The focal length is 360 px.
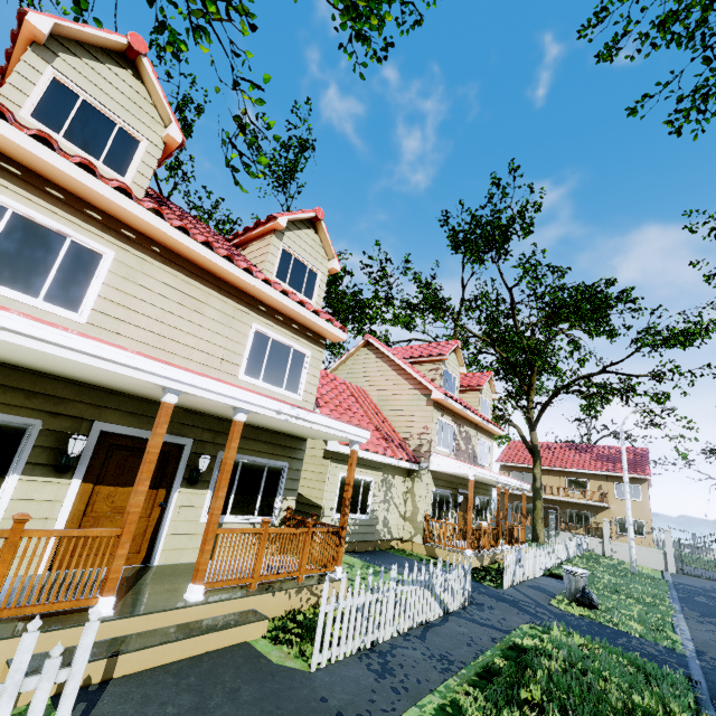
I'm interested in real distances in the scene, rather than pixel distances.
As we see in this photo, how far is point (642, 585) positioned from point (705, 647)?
25.0 feet

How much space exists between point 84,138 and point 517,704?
1082 centimetres

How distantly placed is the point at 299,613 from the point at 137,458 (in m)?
3.96

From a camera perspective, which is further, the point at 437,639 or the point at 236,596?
the point at 437,639

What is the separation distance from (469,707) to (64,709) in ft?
13.7

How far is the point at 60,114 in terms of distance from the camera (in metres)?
5.93

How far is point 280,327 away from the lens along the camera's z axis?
9.17m

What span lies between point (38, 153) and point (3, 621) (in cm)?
602

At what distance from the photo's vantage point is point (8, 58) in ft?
20.6

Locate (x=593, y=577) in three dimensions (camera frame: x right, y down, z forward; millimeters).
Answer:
(9662, 9019, 14688)

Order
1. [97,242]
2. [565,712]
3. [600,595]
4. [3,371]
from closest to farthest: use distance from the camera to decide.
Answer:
[565,712] → [3,371] → [97,242] → [600,595]

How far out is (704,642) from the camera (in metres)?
9.10

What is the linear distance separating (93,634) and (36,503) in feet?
11.4

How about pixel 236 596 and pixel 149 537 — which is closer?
pixel 236 596

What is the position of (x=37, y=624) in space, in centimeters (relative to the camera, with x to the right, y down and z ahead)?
(-240, 200, 268)

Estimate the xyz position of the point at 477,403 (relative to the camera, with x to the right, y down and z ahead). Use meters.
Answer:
(6.68, 2.54, 20.08)

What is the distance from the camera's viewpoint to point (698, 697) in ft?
19.9

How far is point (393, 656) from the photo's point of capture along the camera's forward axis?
548cm

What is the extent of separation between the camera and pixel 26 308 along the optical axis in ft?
17.6

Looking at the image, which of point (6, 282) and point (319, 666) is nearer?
point (319, 666)

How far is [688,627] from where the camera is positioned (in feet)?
34.1

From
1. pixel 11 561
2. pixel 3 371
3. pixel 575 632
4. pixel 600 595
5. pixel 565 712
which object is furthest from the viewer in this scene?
pixel 600 595

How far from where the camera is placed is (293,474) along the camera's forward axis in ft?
29.9
